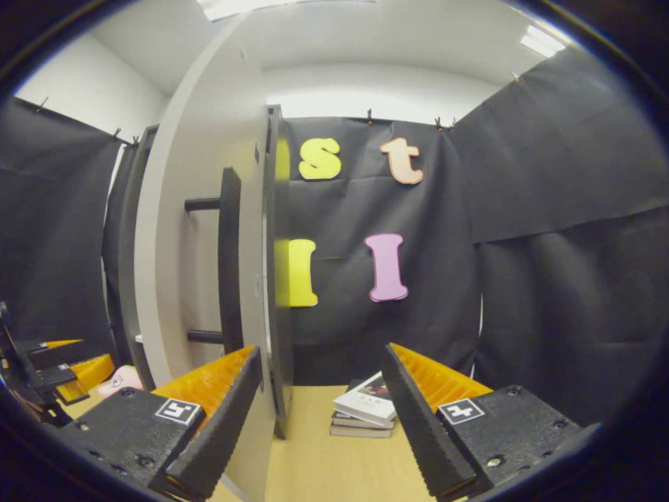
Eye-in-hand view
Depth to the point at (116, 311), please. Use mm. That's 711 millimeters.
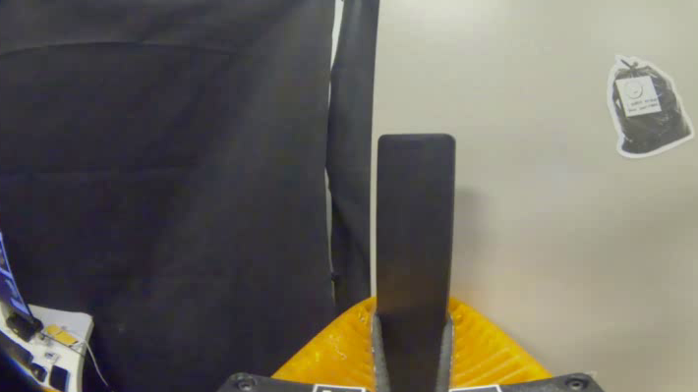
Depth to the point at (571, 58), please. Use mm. That's 108 millimeters.
